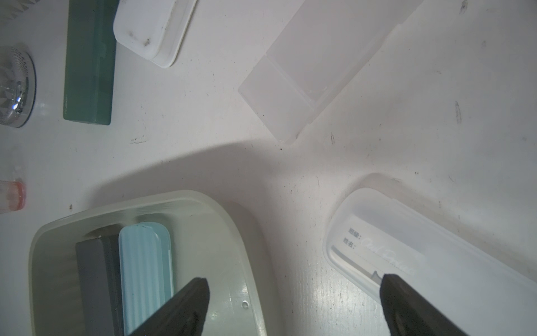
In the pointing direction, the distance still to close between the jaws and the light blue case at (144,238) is 114 mm.
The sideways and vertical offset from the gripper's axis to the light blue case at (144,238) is 170 mm to the left and 88 mm down.
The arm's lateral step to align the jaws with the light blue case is 170 mm to the left.
